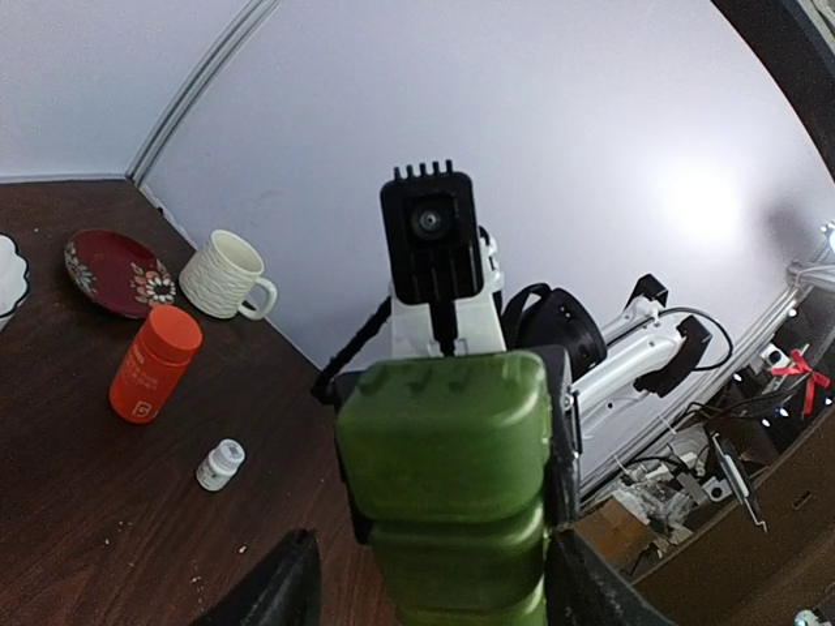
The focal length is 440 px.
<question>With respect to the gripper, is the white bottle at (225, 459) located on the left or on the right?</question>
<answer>left</answer>
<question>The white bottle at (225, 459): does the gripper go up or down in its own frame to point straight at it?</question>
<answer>down</answer>
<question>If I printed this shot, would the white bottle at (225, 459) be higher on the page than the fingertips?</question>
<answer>yes</answer>
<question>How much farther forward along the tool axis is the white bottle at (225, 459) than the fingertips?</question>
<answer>7.8 inches</answer>
